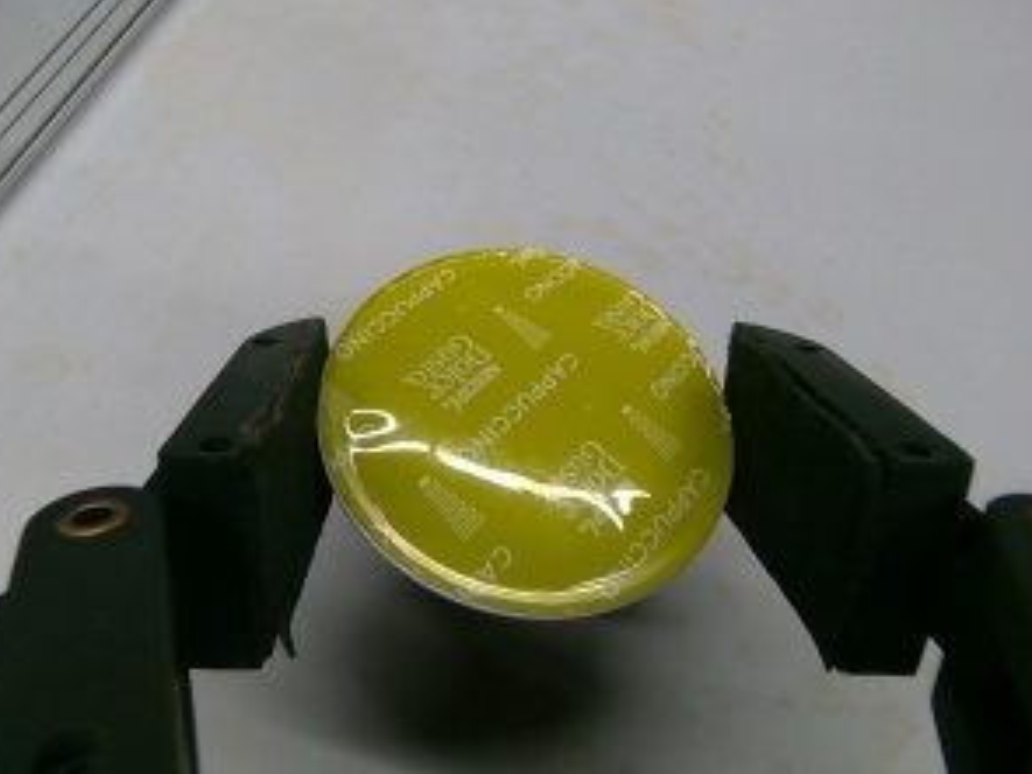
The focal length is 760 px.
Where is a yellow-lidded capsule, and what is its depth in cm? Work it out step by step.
Pixel: (526, 429)
Endpoints: (320, 434), (729, 434)
Size in pixels = 729 - 320 = 409 px
Physical size: about 4.8 cm
Distance = focal length * physical size / size in pixels = 760 * 4.8 / 409 = 8.9 cm
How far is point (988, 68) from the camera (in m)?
0.213
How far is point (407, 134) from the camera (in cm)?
17.7
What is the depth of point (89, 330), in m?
0.142
